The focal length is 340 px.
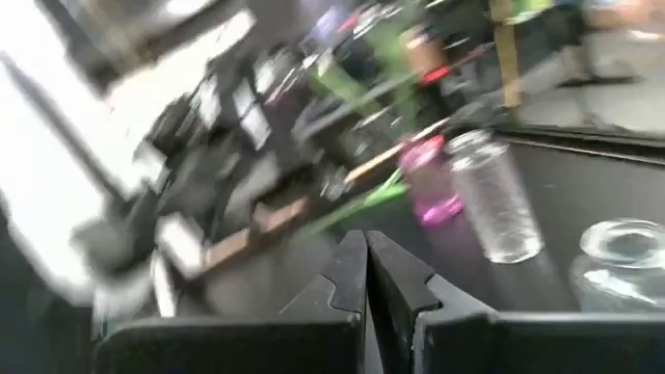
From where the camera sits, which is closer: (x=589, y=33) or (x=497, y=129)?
(x=497, y=129)

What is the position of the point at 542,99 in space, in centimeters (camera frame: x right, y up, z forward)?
(191.6, 82.5, 315.9)

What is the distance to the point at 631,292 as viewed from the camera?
0.661 feet

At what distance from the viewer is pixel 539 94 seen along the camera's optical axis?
3.318 metres

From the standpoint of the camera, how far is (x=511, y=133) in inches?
23.85

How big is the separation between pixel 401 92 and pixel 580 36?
2818 millimetres

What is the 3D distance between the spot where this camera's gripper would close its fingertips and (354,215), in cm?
56.2

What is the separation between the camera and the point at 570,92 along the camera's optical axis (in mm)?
2934

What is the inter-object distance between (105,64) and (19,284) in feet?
10.629

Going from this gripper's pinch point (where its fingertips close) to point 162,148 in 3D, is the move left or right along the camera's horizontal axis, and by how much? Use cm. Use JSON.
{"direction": "left", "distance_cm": 22.8}

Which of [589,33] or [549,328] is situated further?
[589,33]

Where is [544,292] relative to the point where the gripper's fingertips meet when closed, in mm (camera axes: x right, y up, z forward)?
(170, -75, 186)

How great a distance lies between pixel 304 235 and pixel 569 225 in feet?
1.574

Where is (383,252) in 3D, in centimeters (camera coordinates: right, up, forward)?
(1.1, -1.7, 8.7)

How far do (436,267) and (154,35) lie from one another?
3.712m

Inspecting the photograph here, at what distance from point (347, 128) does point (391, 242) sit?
1.025 m

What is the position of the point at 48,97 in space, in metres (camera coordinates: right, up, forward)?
(-0.573, 0.176, 0.657)

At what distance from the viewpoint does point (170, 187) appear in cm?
39.8

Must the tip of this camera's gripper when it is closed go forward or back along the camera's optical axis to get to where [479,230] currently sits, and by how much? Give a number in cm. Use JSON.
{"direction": "forward", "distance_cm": 22.3}

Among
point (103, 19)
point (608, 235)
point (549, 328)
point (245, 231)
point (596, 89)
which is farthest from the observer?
point (103, 19)

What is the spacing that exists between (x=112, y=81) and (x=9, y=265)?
3.167 meters

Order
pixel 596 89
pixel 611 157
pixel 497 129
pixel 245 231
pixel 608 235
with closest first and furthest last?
pixel 608 235
pixel 611 157
pixel 497 129
pixel 245 231
pixel 596 89

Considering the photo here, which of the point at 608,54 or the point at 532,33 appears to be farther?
the point at 532,33

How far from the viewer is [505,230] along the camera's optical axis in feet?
1.028

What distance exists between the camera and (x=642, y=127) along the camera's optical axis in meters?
1.955

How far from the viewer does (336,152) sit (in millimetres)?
1111

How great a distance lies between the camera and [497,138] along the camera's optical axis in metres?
0.639
